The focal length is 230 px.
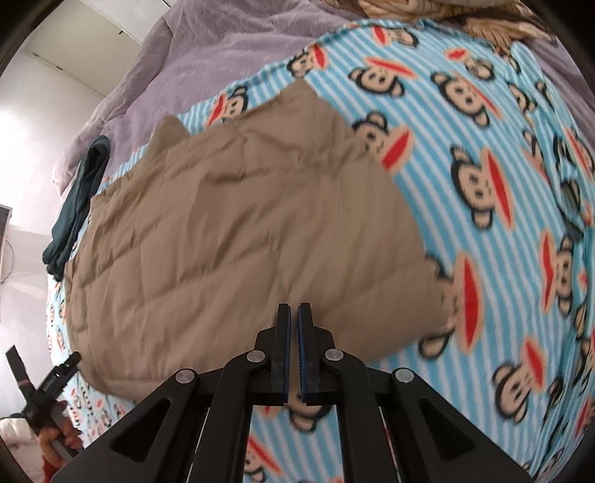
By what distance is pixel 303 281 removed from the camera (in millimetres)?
139

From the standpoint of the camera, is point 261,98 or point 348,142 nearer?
point 348,142

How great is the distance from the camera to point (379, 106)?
0.653 feet

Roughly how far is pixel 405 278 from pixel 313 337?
0.245 feet

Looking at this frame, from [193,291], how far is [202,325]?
25 millimetres

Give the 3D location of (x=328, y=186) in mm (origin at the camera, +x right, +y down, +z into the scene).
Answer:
(27, -49, 159)

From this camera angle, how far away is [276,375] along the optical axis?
72mm

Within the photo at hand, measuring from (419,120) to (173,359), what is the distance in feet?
1.013

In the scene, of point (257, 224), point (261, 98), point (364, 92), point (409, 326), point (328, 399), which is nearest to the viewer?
point (328, 399)

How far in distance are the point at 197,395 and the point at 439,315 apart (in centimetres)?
14.1

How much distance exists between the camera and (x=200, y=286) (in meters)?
0.148

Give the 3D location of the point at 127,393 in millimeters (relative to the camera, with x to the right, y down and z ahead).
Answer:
(-183, 155, 171)

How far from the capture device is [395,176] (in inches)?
7.13

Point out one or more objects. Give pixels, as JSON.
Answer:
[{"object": "monkey blanket", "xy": [501, 185]}]

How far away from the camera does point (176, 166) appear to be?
7.80 inches

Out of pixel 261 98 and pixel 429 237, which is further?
pixel 261 98

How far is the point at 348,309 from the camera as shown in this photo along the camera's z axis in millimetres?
131

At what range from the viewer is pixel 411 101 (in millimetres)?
181
